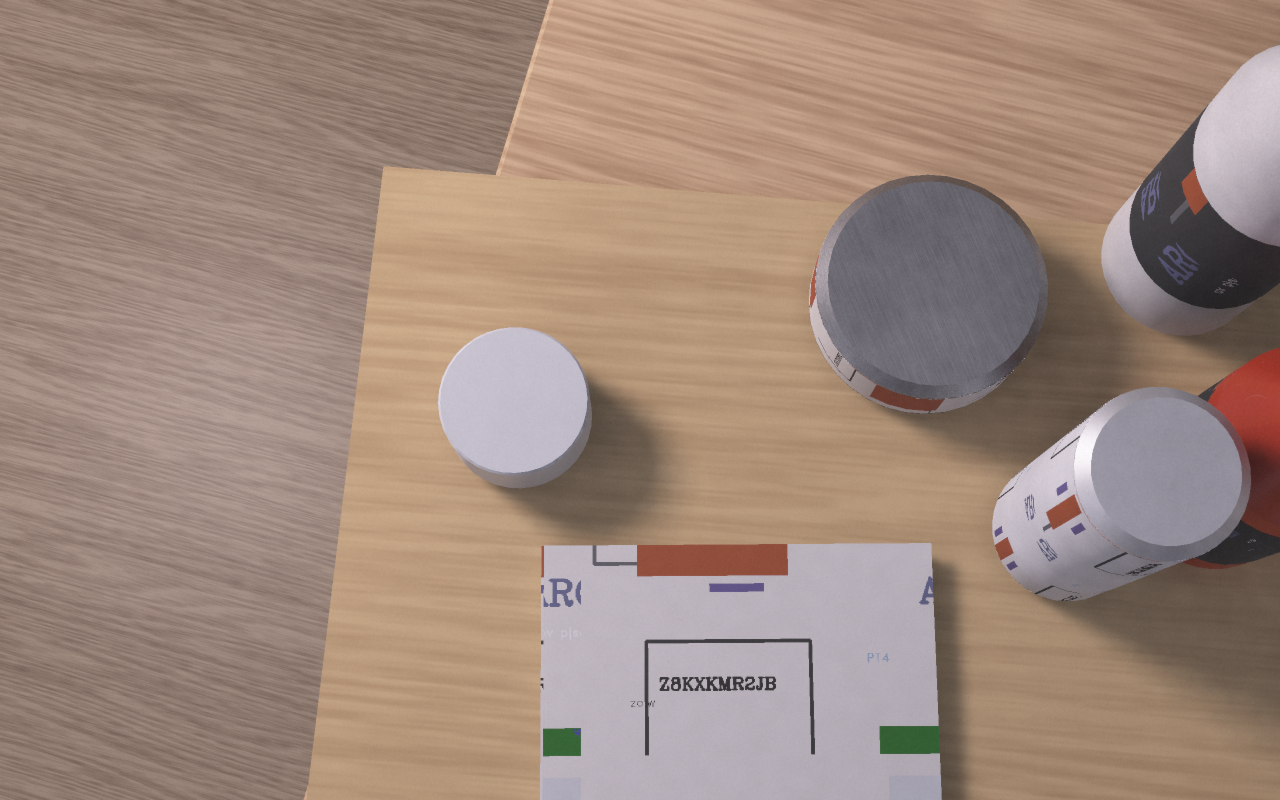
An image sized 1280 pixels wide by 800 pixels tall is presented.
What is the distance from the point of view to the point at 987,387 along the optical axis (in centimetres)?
63.2

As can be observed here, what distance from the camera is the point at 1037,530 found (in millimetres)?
580

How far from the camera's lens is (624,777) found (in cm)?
62.3

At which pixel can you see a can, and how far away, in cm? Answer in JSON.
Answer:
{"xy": [1123, 496], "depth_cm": 51.8}

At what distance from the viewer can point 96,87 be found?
4.907 ft

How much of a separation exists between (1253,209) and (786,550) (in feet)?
0.670

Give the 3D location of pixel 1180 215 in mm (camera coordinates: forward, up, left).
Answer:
(581, 61, -180)

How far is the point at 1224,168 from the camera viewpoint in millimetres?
536

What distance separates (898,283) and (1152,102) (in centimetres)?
14.1

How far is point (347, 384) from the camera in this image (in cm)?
144.1

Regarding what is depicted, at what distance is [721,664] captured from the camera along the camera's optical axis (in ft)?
2.071

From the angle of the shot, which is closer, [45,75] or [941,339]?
[941,339]

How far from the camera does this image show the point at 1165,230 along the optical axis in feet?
1.959

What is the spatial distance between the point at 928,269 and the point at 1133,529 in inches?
6.01

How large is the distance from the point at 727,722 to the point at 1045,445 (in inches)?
6.27

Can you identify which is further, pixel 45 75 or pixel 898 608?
pixel 45 75

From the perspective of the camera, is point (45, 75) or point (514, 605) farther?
point (45, 75)

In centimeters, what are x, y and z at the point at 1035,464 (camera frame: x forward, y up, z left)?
(59.5, -2.2, -13.5)
